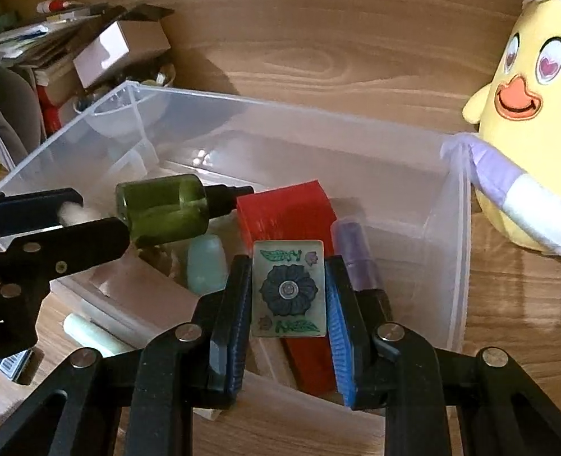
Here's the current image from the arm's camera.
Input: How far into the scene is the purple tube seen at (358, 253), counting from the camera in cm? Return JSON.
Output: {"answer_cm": 17.8}
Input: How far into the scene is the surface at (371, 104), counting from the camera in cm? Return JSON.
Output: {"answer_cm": 30.4}
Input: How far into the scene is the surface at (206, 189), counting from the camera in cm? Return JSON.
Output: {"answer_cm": 21.5}
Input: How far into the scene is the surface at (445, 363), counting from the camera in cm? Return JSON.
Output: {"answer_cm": 7.3}
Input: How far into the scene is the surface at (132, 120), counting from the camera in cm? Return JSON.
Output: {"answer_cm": 26.1}
